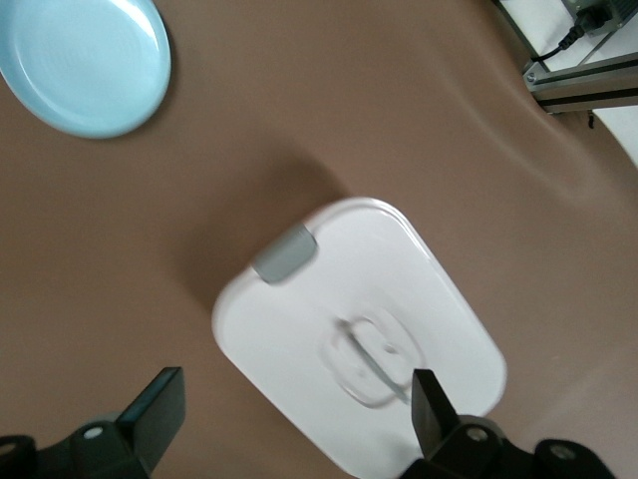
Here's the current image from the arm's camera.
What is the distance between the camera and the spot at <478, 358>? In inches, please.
Roughly 17.8 in.
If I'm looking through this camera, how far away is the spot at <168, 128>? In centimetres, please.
The depth is 47.9 cm.
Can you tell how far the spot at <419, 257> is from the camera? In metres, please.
Around 0.404 m.
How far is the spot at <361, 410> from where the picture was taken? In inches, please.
It's roughly 17.5 in from the lens.
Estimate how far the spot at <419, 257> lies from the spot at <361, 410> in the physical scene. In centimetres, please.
I'd say 19.1 cm.
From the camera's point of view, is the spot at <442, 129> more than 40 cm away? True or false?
true
